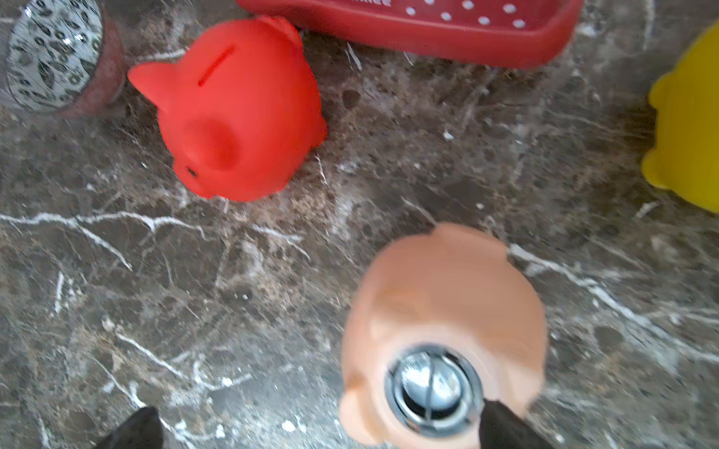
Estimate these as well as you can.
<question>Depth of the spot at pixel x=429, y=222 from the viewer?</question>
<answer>261 millimeters</answer>
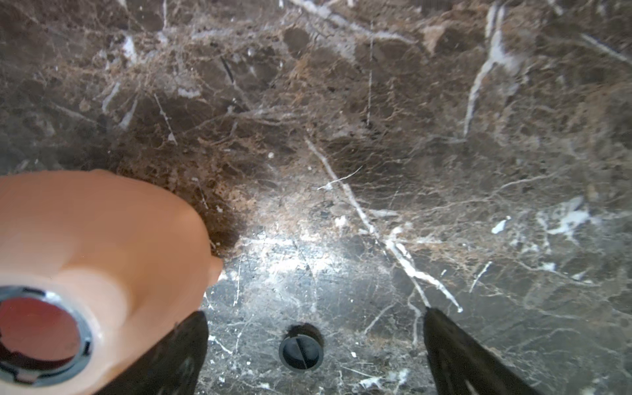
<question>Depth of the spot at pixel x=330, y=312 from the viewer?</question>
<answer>183 millimeters</answer>
